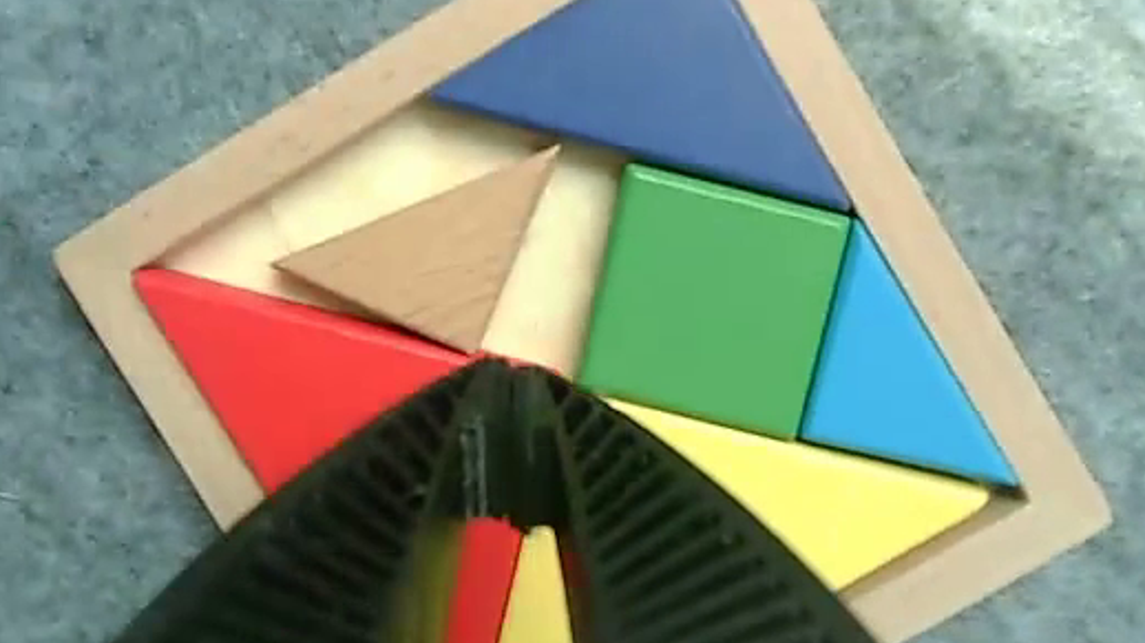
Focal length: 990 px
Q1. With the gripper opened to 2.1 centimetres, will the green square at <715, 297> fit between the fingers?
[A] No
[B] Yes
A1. A

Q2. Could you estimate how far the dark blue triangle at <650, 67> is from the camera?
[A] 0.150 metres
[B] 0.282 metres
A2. A

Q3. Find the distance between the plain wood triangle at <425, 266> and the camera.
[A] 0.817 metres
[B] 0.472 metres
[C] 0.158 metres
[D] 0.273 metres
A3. C

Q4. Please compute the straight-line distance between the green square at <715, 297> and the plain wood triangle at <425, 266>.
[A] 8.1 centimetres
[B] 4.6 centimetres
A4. B

